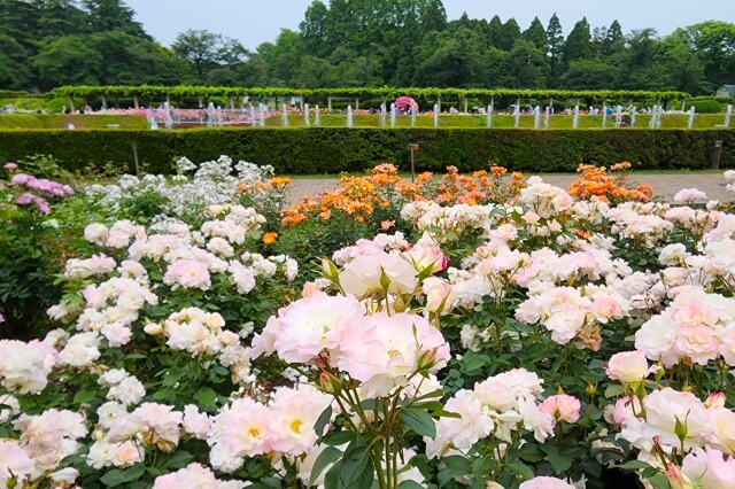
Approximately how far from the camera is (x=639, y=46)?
57.2m

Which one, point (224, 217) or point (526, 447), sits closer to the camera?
point (526, 447)

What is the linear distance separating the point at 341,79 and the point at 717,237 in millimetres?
56892

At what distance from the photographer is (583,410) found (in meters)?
1.53

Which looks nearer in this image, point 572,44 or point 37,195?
point 37,195

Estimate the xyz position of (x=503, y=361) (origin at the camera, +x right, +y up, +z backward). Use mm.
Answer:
(444, -380, -1787)

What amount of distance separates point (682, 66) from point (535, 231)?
61.7 metres

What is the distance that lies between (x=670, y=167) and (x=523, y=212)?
1352cm

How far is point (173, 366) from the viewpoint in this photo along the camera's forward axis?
6.49 feet

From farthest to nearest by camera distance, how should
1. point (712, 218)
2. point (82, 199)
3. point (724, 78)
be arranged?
point (724, 78), point (82, 199), point (712, 218)

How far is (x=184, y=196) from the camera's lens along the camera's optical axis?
6.01 m

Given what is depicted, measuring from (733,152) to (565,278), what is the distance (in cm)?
1565

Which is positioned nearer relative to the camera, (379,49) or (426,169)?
(426,169)

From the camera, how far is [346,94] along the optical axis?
33.8 m

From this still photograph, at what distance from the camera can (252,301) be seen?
2.92 meters

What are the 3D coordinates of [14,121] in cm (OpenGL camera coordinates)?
(-1335, 467, -2073)

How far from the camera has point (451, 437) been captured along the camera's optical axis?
106cm

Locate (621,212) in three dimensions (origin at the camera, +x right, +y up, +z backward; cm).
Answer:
(146, 18, -315)

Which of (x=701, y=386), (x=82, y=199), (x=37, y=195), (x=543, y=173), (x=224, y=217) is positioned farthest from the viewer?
(x=543, y=173)

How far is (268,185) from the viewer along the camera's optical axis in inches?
267

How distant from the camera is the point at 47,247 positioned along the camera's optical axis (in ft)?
12.3

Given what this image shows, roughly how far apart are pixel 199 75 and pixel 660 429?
6055cm

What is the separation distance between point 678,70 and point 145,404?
62767 mm
